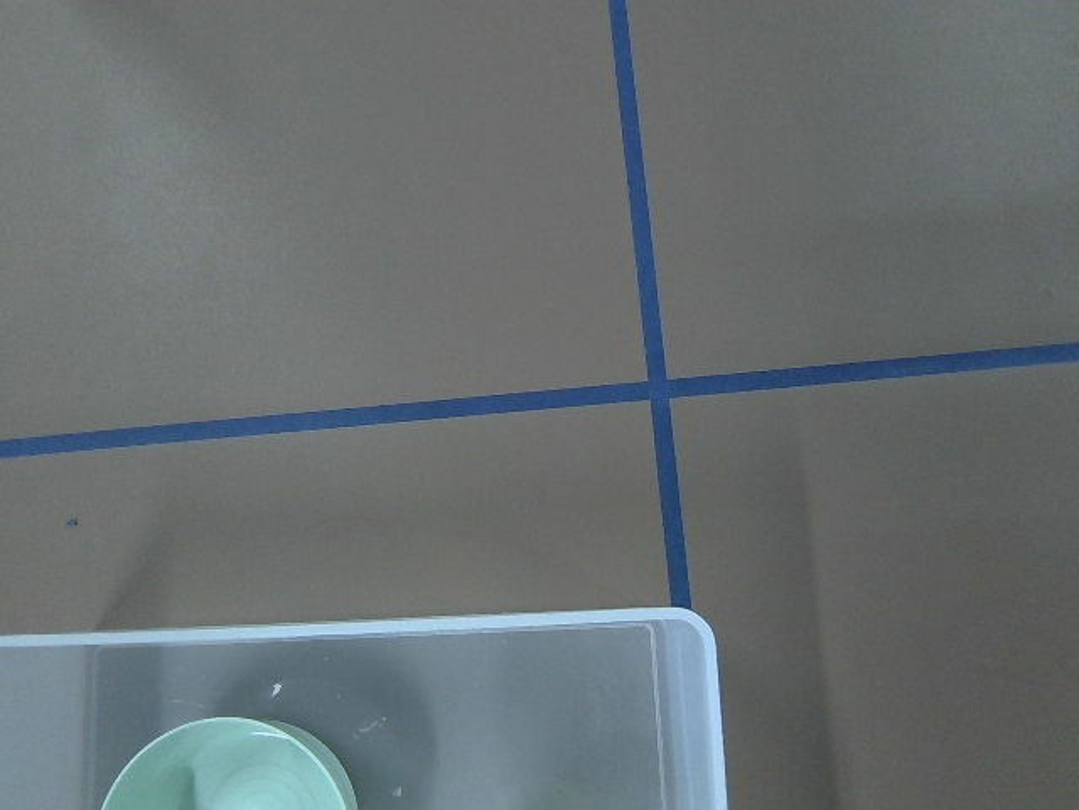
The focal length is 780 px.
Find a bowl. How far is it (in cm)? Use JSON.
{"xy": [228, 770], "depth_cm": 39.3}
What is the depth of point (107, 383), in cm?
43.0
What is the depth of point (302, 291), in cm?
43.1
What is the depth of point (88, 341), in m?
0.435
